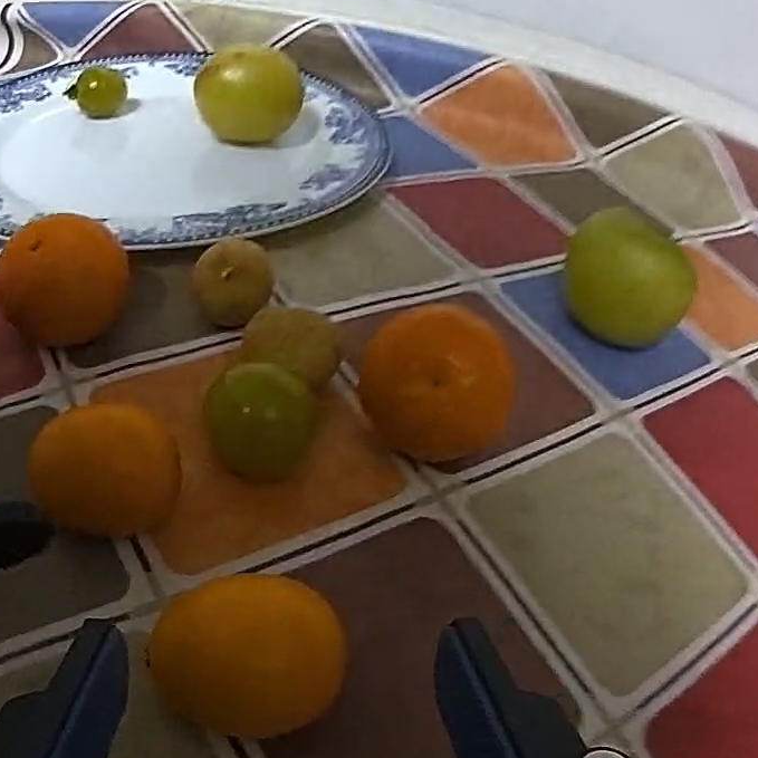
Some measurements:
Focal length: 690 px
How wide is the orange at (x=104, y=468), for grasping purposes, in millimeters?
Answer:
Around 36 mm.
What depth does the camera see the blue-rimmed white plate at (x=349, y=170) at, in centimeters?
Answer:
Around 27.0 cm.
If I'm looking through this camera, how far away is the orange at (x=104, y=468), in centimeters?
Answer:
Around 14.7 cm.
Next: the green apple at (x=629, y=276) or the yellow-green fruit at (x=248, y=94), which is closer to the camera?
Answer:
The green apple.
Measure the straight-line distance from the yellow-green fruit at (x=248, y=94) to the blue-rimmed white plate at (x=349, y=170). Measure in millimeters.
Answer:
Around 57 mm.
